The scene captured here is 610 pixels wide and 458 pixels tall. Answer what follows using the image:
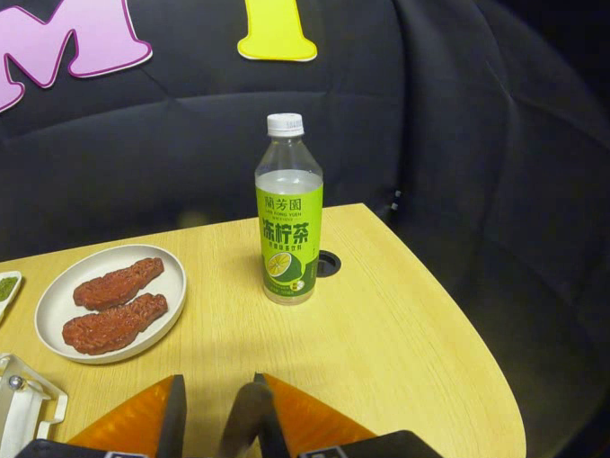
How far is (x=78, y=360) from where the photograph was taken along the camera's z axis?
0.19 metres

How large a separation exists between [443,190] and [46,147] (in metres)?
0.82

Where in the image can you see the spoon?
(234, 442)

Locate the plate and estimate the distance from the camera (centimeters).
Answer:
(111, 302), 27.4 centimeters

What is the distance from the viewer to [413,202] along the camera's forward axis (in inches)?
29.11

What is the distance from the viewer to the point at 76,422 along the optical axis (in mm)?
138

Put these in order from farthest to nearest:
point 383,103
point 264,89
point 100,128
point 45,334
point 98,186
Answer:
point 383,103 > point 264,89 > point 98,186 > point 100,128 > point 45,334

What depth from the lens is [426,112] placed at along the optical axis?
2.014 feet

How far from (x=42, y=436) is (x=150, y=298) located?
0.673 ft

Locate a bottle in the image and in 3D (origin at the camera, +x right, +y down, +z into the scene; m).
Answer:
(289, 213), at (-0.012, -0.015, 0.246)

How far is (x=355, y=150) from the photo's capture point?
644 mm

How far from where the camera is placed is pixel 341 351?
0.798 feet

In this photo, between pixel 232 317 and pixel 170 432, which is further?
pixel 232 317

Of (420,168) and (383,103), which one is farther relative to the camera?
(420,168)

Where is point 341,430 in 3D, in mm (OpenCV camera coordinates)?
(20, 80, 83)

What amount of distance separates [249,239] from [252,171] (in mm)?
206

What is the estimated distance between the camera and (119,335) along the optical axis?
227 millimetres

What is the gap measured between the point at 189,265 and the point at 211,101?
1.085 ft

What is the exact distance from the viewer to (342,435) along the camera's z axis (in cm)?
7.9

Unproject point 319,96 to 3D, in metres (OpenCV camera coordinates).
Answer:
(0.048, -0.304, 0.543)
